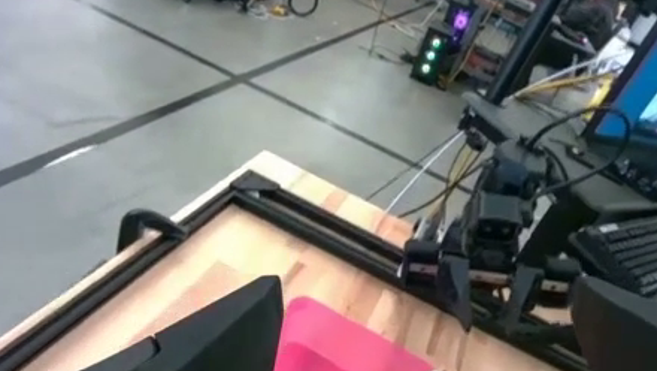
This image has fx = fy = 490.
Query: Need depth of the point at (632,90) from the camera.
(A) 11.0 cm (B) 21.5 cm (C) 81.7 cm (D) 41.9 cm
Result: C
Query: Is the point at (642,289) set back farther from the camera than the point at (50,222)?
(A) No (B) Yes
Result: A
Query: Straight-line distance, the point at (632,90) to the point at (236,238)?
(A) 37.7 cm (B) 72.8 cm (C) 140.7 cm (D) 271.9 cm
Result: B
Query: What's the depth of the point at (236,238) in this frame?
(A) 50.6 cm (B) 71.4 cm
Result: B
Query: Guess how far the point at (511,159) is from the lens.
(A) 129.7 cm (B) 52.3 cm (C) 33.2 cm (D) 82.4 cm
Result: B
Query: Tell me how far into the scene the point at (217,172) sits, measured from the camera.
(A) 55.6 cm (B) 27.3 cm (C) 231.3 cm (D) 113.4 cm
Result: C
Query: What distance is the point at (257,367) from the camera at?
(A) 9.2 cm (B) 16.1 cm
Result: A
